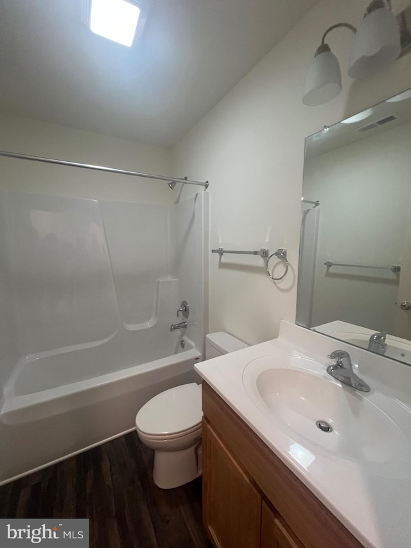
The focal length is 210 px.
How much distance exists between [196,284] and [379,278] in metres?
1.39

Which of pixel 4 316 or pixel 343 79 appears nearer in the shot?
pixel 343 79

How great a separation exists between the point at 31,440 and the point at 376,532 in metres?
1.75

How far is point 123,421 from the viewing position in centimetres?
157

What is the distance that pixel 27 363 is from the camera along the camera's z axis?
176 centimetres

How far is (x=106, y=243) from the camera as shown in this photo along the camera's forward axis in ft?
6.87

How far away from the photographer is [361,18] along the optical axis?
0.79 metres

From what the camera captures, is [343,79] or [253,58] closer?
[343,79]

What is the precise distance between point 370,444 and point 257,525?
1.40ft

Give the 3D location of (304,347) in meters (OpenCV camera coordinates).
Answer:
(0.49, 0.36, 1.04)

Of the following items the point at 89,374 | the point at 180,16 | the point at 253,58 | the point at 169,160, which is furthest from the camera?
the point at 169,160

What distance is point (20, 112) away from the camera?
166 centimetres

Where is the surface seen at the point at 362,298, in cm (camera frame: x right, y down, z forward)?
(67, 10, 89)

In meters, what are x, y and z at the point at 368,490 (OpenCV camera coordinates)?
(0.34, 0.45, 0.44)

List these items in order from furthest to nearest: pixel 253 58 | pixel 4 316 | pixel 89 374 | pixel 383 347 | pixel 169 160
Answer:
pixel 169 160 → pixel 89 374 → pixel 4 316 → pixel 253 58 → pixel 383 347

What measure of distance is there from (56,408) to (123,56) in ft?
6.90

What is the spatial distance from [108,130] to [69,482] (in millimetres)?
2671

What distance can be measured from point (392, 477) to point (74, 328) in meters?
2.27

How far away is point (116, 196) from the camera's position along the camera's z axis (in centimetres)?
217

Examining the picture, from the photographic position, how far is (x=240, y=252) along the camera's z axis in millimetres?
1392

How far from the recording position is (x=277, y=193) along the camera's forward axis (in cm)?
118

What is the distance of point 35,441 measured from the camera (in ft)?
4.28

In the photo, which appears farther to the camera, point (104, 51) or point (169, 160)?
point (169, 160)
